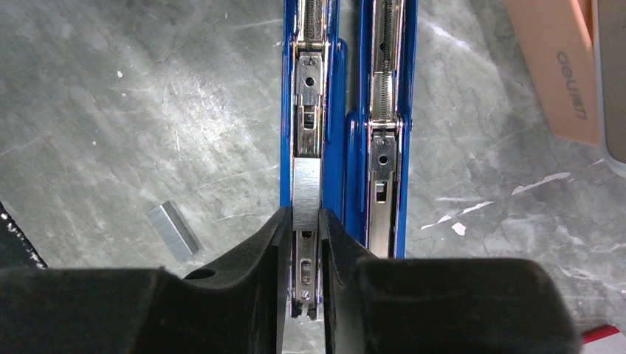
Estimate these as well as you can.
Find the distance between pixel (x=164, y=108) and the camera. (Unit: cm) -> 17.7
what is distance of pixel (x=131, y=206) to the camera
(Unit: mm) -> 195
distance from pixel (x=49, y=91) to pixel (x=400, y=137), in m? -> 0.195
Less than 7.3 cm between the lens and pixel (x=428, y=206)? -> Nope
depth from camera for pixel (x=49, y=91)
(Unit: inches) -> 7.1
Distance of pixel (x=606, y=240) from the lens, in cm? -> 17.8
